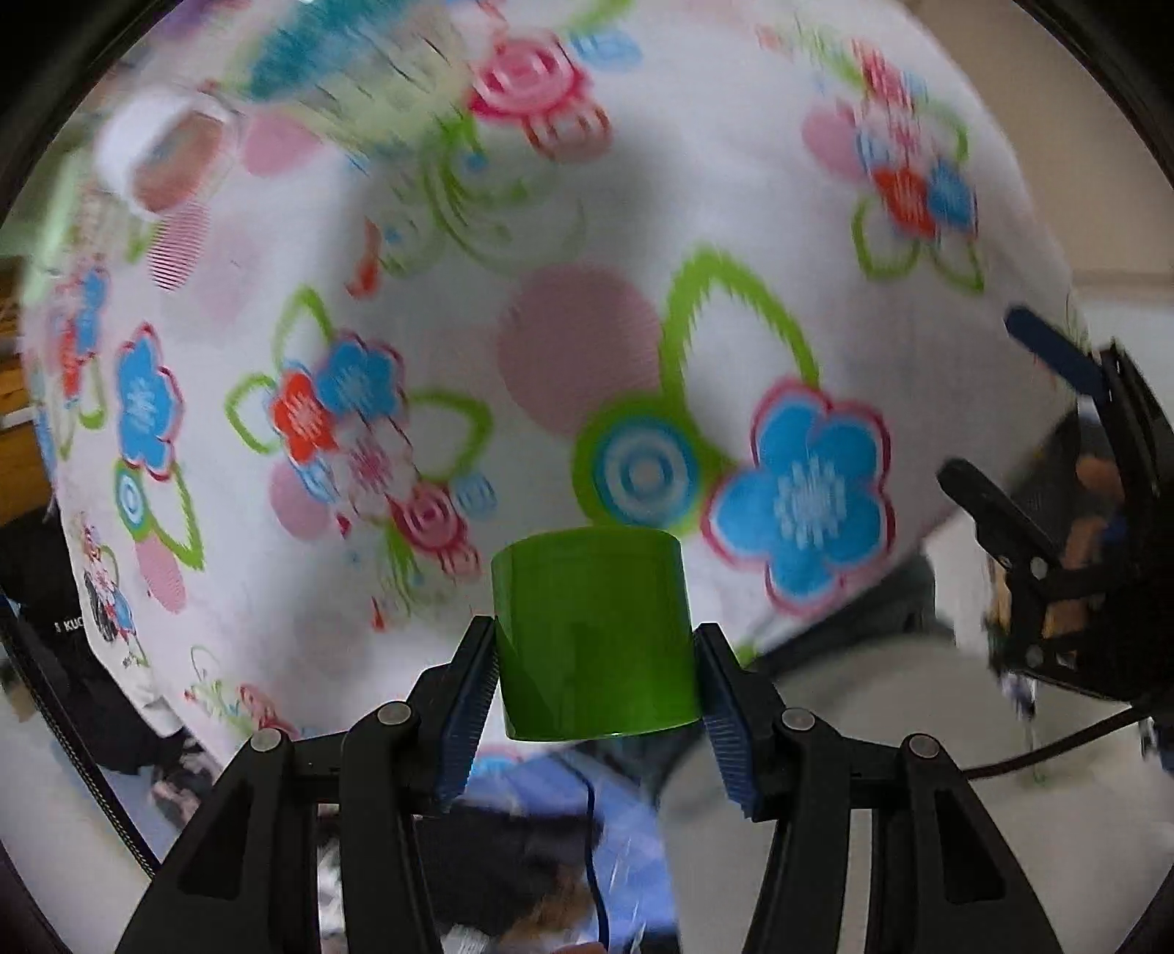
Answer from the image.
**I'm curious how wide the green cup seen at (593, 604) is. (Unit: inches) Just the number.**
1.8

